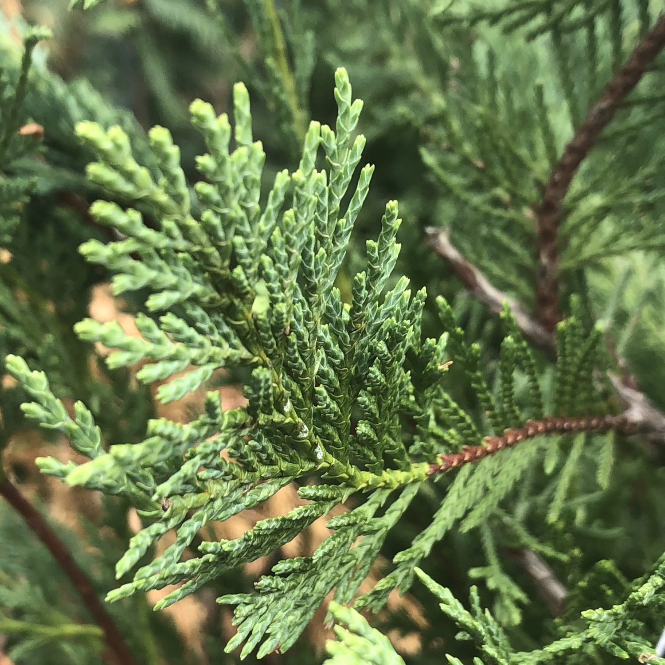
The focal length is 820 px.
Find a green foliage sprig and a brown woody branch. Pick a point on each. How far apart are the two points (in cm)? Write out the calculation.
Green foliage sprig: at (298, 376), depth ~ 11.2 cm
Brown woody branch: at (531, 433), depth ~ 14.1 cm
Offset across the image ~ 4.0 cm
Depth offset = 14.1 - 11.2 = 2.9 cm
Straight-line distance = sqrt(offset across the image**2 + depth offset**2) = sqrt(4.0**2 + 2.9**2) = 4.9 cm
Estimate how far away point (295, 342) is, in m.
0.11
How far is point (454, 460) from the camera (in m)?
0.13
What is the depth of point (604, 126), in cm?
15.6
